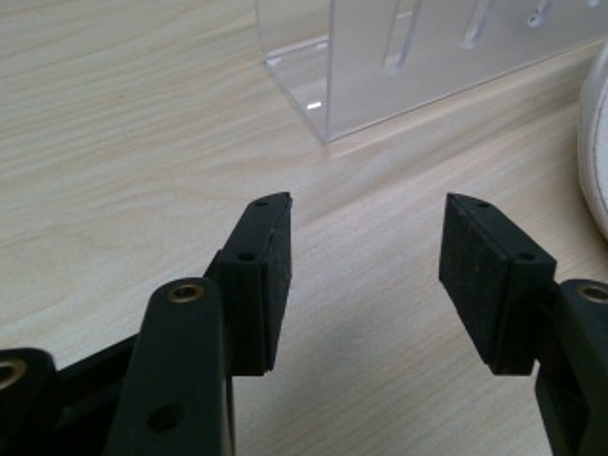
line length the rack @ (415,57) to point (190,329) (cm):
13.8
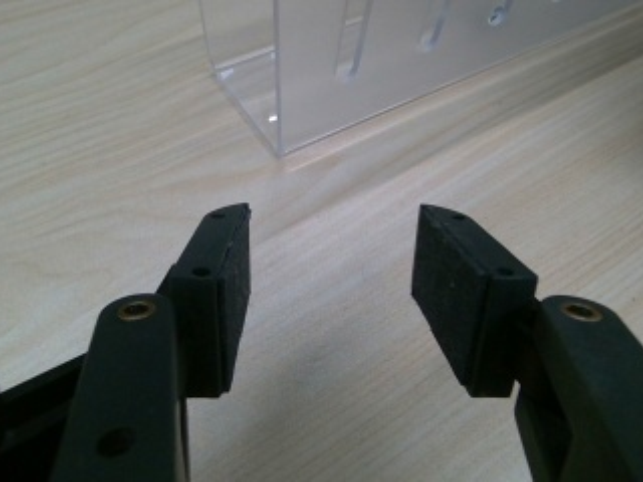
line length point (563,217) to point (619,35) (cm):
14.2
